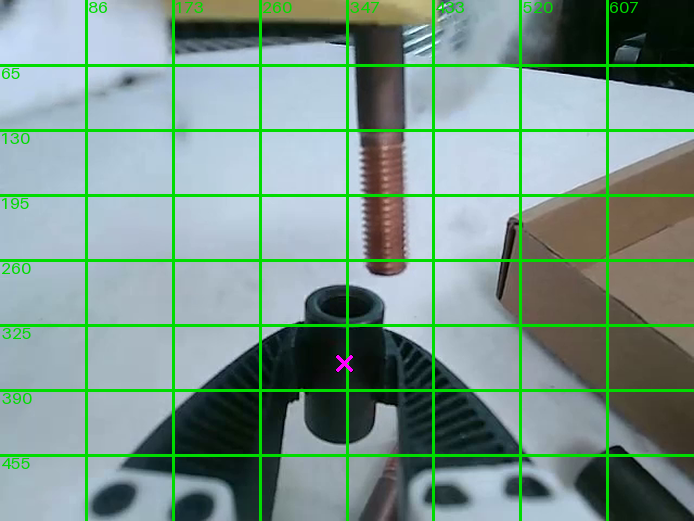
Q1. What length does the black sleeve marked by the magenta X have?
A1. 41 millimeters.

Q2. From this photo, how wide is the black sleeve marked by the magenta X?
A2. 22 millimeters.

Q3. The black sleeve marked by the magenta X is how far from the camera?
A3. 118 millimeters.

